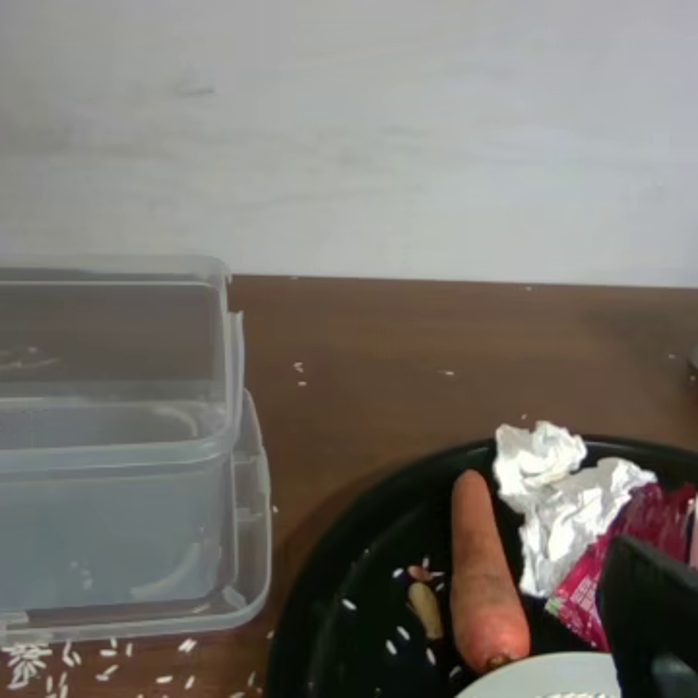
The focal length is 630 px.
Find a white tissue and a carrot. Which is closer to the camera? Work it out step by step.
White tissue: at (571, 505), depth: about 32.3 cm
Carrot: at (487, 613), depth: about 26.2 cm
Compare the depths: 26.2 < 32.3
Answer: carrot
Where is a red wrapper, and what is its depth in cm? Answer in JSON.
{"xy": [652, 520], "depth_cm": 33.0}
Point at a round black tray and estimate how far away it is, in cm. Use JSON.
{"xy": [332, 660], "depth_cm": 26.7}
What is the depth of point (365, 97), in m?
0.559
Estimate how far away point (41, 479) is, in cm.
22.4
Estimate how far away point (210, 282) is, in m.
0.378
